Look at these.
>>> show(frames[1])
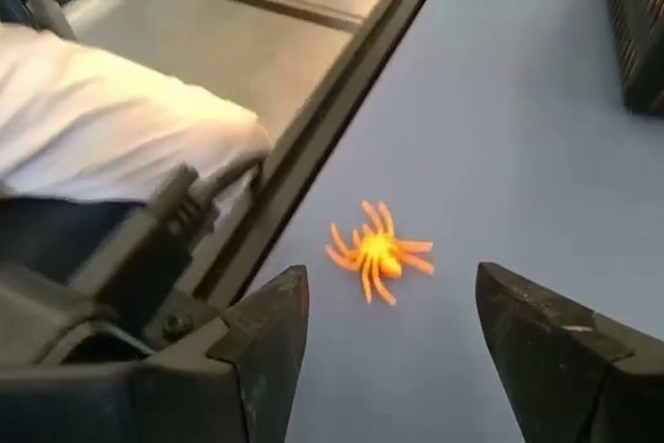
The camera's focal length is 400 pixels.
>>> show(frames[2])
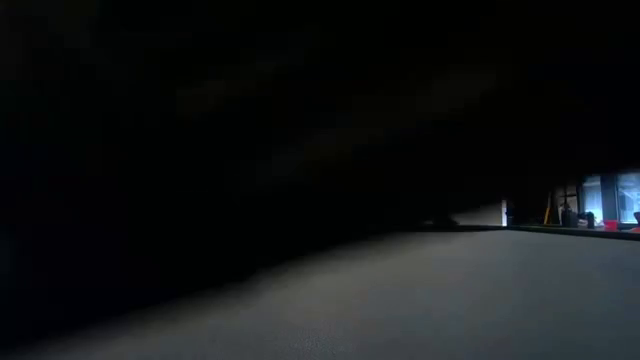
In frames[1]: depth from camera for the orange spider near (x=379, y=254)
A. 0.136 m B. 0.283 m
A
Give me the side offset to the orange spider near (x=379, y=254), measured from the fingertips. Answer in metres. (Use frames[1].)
0.002 m left
